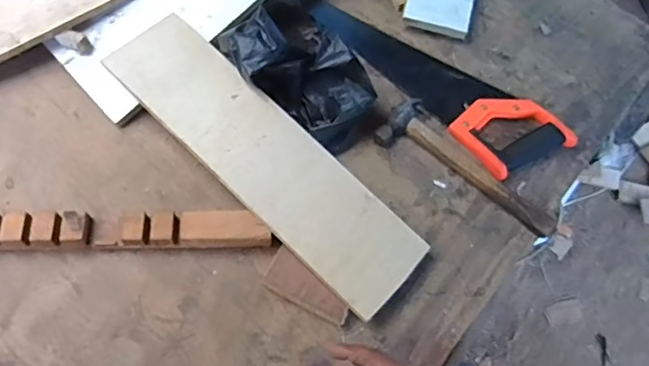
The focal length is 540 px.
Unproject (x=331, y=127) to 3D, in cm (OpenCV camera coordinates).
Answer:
(0.9, -7.2, 69.4)

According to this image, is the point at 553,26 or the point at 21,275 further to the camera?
the point at 553,26

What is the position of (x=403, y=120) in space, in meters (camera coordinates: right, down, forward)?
(0.106, -0.085, 0.725)

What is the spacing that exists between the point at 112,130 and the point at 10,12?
8.60 inches

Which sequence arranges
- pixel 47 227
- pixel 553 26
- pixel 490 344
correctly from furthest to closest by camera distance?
pixel 490 344, pixel 553 26, pixel 47 227

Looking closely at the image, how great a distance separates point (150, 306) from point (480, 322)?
3.515 feet

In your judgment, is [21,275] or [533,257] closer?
[21,275]

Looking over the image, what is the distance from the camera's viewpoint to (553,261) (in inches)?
60.67

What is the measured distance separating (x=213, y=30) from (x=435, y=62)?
1.057 feet

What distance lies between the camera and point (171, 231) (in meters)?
0.628

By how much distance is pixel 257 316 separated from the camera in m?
0.630

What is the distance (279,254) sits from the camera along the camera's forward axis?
0.646 metres

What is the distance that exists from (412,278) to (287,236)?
0.544 feet

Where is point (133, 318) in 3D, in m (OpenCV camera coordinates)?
(-0.225, 0.159, 0.618)

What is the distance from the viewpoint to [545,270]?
1.534 metres

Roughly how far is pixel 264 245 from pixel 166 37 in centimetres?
30.4

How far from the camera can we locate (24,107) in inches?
27.94

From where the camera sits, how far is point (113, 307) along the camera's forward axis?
24.49 inches

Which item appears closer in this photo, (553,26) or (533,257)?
(553,26)

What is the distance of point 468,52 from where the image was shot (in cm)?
80.2

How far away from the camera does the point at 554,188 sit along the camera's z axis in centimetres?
72.6

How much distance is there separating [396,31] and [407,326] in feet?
1.416

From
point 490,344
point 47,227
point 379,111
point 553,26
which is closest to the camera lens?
point 47,227
